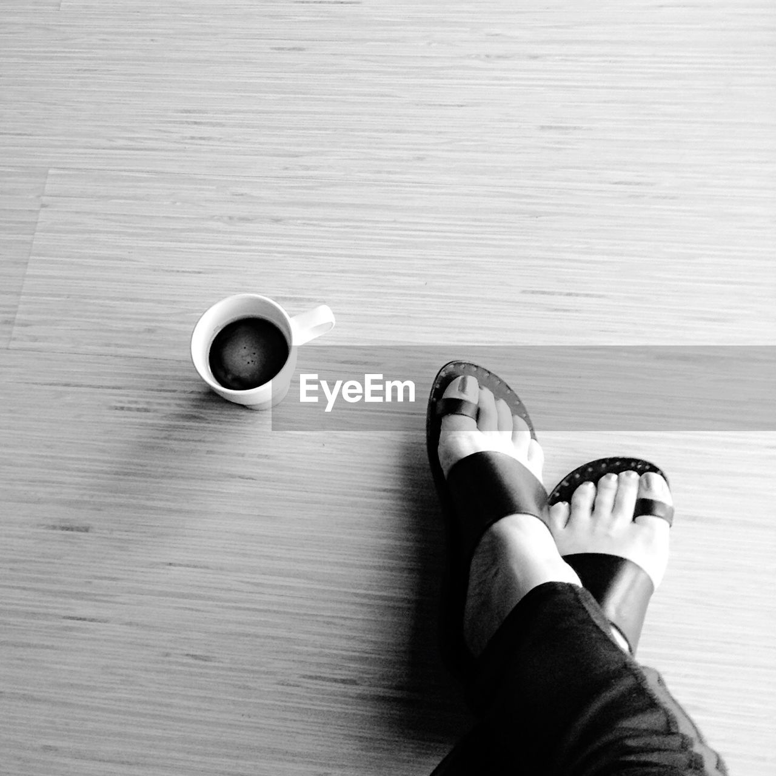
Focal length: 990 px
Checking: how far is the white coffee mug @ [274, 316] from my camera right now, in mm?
745mm.
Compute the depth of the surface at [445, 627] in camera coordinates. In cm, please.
77.6cm.
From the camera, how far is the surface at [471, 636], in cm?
76.2cm.
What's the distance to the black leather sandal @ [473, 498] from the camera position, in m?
0.794m.
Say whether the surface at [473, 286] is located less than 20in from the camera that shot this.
No.
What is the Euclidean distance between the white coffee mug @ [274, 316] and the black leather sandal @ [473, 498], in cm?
21.5cm.
